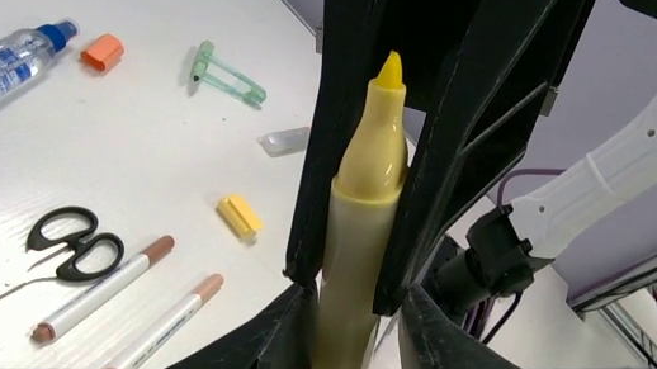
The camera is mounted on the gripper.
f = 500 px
If a tool must reach the yellow eraser from the side not facing the small yellow cap seen at (388, 79), is that right or left, from the camera's view? left
Applying a synthetic depth-of-field filter focused right near the lens, which would lose more detail, the small yellow cap seen at (388, 79) or the yellow eraser? the yellow eraser
Would a depth camera at this viewpoint give the yellow eraser a lesser depth reading than the small yellow cap seen at (388, 79)? no
To get the yellow eraser sliding away from the small yellow cap seen at (388, 79), which side of it do I hit, left or right, camera view? right
